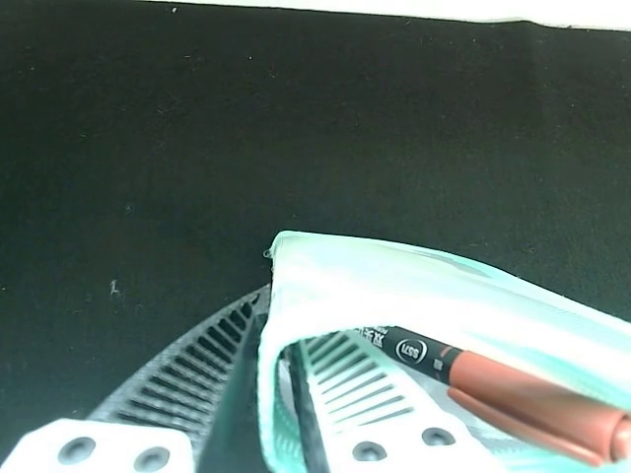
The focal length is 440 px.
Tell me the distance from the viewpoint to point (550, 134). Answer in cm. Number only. 29.6
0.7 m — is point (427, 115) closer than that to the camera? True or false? True.
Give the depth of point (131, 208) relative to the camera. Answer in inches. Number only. 10.2
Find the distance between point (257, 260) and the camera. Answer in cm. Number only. 26.2
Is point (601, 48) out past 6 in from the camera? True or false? True.
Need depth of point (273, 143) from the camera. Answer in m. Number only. 0.275
